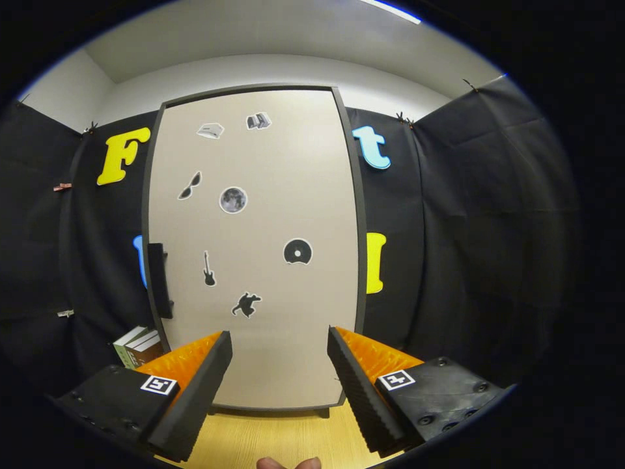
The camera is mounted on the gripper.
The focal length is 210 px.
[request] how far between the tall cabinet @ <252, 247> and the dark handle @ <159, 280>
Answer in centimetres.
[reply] 17.8 centimetres
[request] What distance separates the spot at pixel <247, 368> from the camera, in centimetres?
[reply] 31.2 centimetres
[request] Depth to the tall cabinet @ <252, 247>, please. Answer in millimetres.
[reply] 323 millimetres
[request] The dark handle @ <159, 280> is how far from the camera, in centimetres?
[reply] 28.3 centimetres
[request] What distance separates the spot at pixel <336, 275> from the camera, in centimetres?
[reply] 34.1 centimetres
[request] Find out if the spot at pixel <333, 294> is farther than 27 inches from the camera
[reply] no
